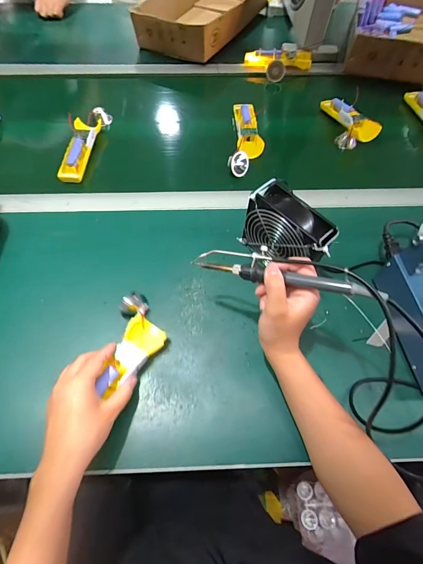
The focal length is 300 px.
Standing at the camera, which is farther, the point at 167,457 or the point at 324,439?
the point at 167,457

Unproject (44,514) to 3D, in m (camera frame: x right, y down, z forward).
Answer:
(-0.158, 0.219, 0.284)

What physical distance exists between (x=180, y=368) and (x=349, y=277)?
0.246m

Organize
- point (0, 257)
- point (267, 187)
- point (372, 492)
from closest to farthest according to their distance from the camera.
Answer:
point (372, 492)
point (267, 187)
point (0, 257)

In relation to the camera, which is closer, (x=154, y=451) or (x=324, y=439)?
(x=324, y=439)

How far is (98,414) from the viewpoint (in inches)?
13.02

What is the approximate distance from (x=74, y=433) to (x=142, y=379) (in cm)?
10.8

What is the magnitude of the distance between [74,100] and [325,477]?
1397mm

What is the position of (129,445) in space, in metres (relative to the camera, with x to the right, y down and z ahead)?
(-0.101, 0.201, 0.370)

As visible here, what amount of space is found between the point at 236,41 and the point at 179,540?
117.2 cm

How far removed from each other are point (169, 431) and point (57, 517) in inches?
5.38

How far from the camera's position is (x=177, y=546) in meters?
0.392

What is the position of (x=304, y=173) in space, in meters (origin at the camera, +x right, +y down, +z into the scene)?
(0.300, -0.352, 0.973)

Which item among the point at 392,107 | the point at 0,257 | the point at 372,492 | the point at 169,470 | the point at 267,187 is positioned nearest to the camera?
the point at 372,492

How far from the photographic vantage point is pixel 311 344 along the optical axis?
1.408 feet

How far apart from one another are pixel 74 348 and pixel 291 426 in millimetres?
328

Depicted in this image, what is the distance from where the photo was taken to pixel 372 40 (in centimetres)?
67.1

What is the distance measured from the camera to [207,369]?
1.351ft

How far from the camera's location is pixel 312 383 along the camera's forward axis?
0.341m

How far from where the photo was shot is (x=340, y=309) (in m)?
0.446

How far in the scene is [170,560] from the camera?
1.239 feet

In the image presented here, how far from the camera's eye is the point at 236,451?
36.8 centimetres
